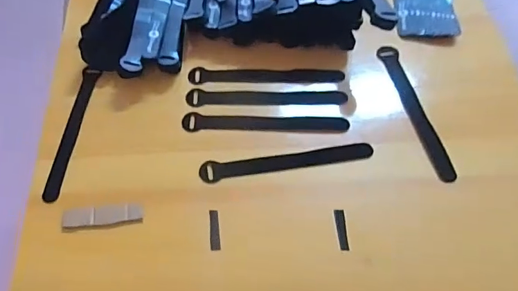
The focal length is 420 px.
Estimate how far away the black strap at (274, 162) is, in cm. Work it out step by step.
Opposite edges: (198, 174), (373, 152)
True size ~ 20.2 cm
Apparent size = sqrt((373 - 198)**2 + (174 - 152)**2) = 176 px
Depth = focal length * true size / apparent size = 420 * 20.2 / 176 = 48.2 cm
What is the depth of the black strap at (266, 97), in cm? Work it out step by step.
Opposite edges: (185, 98), (347, 98)
True size ~ 20.6 cm
Apparent size = 347 - 185 = 162 px
Depth = focal length * true size / apparent size = 420 * 20.6 / 162 = 53.4 cm
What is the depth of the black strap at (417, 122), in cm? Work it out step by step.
Opposite edges: (383, 46), (452, 183)
True size ~ 18.7 cm
Apparent size = sqrt((452 - 383)**2 + (183 - 46)**2) = 153 px
Depth = focal length * true size / apparent size = 420 * 18.7 / 153 = 51.3 cm
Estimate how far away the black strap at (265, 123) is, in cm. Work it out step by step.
Opposite edges: (181, 122), (349, 124)
True size ~ 20.6 cm
Apparent size = sqrt((349 - 181)**2 + (124 - 122)**2) = 168 px
Depth = focal length * true size / apparent size = 420 * 20.6 / 168 = 51.5 cm
